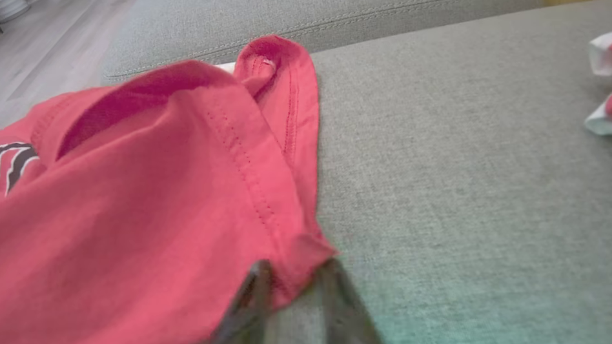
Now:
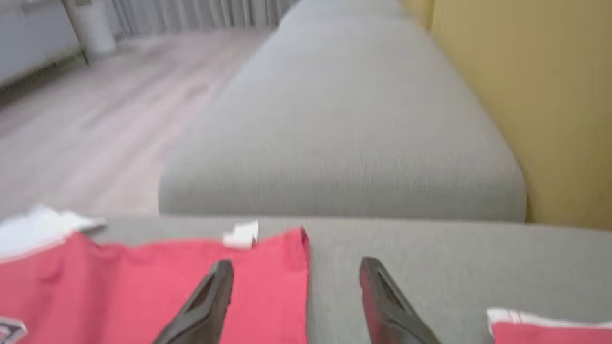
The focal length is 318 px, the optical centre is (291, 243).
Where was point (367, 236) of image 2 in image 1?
[379, 42]
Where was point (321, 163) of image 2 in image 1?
[292, 6]
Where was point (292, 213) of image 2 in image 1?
hidden
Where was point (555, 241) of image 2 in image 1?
out of view
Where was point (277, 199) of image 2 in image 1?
hidden
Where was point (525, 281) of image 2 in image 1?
[605, 34]
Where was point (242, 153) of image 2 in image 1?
[190, 21]
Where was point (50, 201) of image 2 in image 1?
hidden
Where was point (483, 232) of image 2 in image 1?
[525, 11]
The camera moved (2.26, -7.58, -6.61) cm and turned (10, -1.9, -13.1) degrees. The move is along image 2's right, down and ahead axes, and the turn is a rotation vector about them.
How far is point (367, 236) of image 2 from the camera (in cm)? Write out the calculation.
In image 1: (379, 42)
Lens distortion: small
With the camera's turn undone = (379, 42) rotated by (-10, 1.9, 13.1) degrees = (417, 134)
Disparity in y = 134 - 236 = -102 px
Pixels from centre = 134 - 243 = -109 px
Depth = (focal length * move down - pixels from centre * move ahead) / disparity = (318 * (-7.58) - (-109) * (-6.61)) / (-102) = (-2410.44 - 720.49) / (-102) = -3130.93 / (-102) = 30.7 cm
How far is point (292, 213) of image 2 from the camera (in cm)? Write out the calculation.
In image 1: hidden, so can't triangulate
Depth ≈ 45.0 cm
